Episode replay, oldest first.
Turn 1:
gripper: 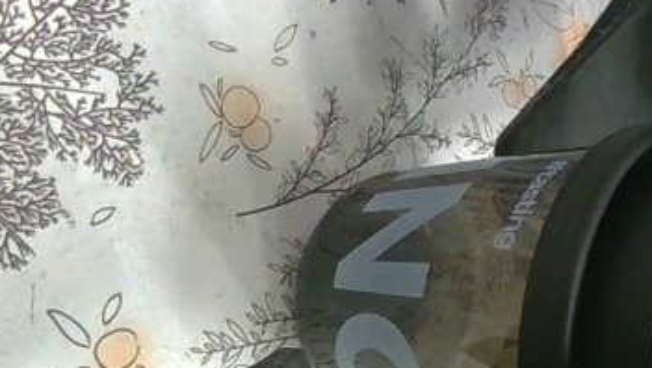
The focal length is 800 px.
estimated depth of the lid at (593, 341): 5.0 in.
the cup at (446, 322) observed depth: 6.0 in.
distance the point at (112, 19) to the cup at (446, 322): 3.7 in.
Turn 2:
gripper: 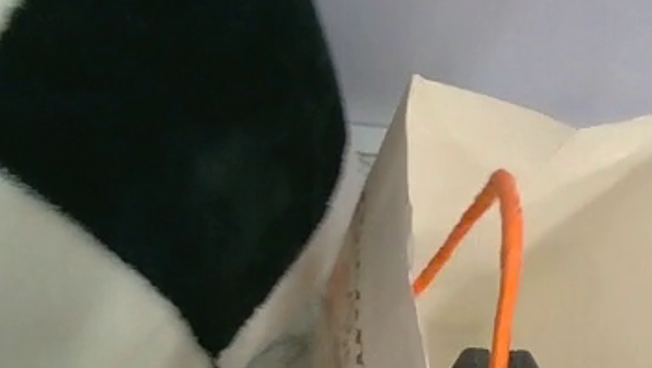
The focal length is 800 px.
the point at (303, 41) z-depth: 12.9 in.
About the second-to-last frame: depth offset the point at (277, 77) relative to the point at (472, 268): 2.2 in.
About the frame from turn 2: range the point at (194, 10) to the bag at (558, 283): 5.9 in.
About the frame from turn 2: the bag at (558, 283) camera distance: 10.2 in.
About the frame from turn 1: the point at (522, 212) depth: 5.8 in.
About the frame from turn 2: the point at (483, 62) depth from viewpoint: 18.9 in.
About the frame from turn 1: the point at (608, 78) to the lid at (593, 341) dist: 4.4 in.
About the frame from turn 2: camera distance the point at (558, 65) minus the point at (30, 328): 8.8 in.
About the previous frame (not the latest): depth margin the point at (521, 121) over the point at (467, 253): 2.6 in.
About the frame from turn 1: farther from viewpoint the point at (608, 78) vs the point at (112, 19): The point at (608, 78).
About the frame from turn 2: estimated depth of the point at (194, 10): 11.0 in.
